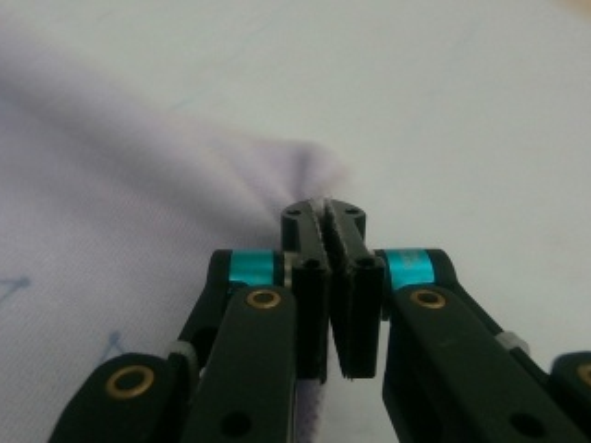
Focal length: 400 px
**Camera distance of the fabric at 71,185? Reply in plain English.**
Measured from the camera, the fabric at 71,185 is 11.5 centimetres away.

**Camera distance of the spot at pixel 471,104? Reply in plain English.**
Measured from the camera, the spot at pixel 471,104 is 16.4 centimetres away.

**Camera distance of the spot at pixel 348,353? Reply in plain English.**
Measured from the camera, the spot at pixel 348,353 is 8.1 centimetres away.

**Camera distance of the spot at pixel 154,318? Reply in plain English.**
Measured from the camera, the spot at pixel 154,318 is 10.5 centimetres away.

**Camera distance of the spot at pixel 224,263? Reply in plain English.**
Measured from the camera, the spot at pixel 224,263 is 8.2 centimetres away.

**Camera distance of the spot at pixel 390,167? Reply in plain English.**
Measured from the camera, the spot at pixel 390,167 is 14.2 centimetres away.

